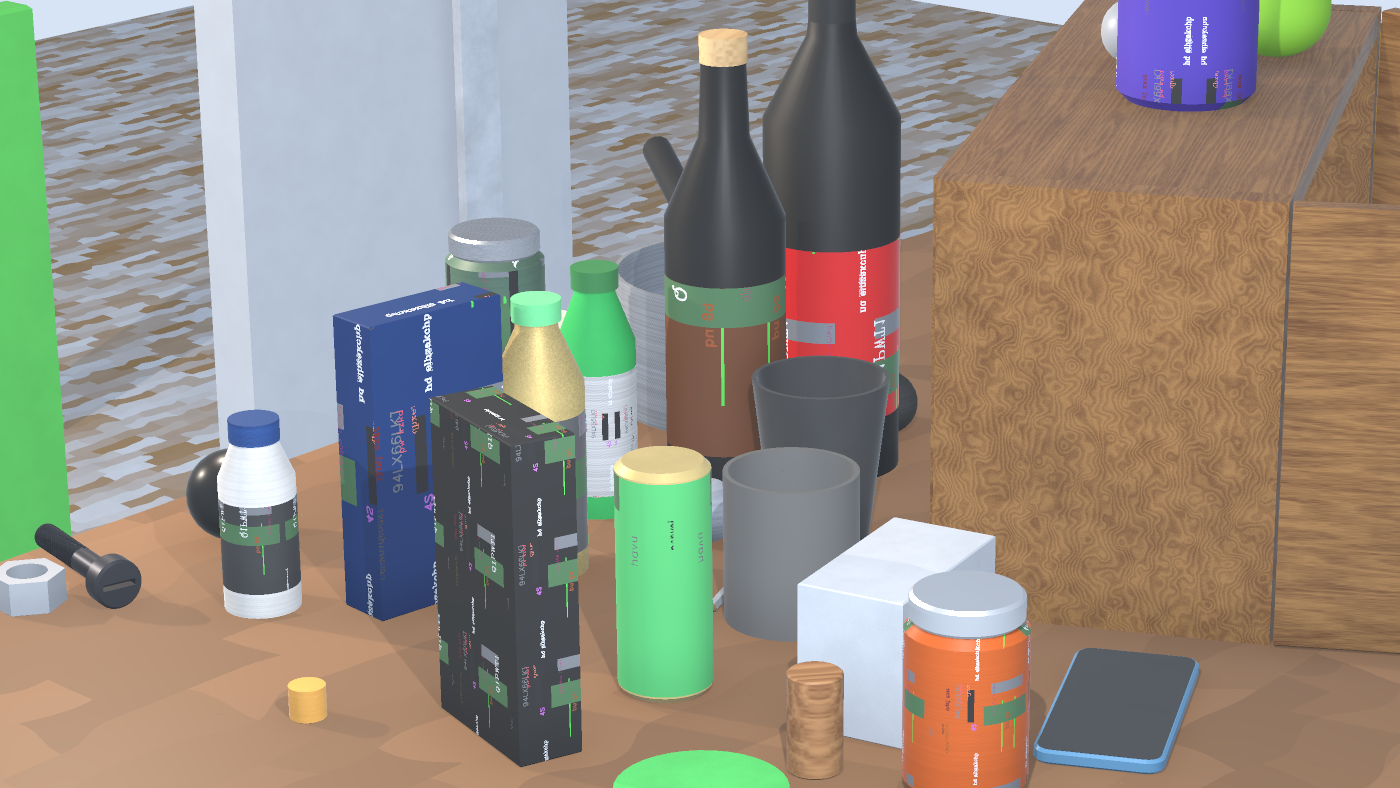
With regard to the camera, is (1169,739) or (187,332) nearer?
(1169,739)

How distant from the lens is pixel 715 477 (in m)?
2.150

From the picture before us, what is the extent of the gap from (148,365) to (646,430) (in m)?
3.032

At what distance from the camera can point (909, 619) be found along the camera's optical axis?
175.6cm

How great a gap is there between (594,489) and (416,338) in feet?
0.740

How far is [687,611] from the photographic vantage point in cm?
186.8

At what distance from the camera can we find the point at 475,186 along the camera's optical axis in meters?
4.511

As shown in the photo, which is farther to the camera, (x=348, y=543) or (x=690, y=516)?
(x=348, y=543)

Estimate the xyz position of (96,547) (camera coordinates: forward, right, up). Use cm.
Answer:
(211.9, -37.3, -9.5)

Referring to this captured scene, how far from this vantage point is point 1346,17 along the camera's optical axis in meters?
2.308

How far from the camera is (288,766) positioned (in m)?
1.813

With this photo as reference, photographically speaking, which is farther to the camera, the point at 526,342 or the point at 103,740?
the point at 526,342

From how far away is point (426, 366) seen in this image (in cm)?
197.7

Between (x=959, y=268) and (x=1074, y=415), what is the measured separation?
4.18 inches

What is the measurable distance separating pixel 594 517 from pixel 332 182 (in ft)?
7.340

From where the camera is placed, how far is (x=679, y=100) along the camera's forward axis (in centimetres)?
680.0

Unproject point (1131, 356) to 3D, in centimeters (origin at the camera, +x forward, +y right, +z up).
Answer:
(192.2, 24.2, 2.1)
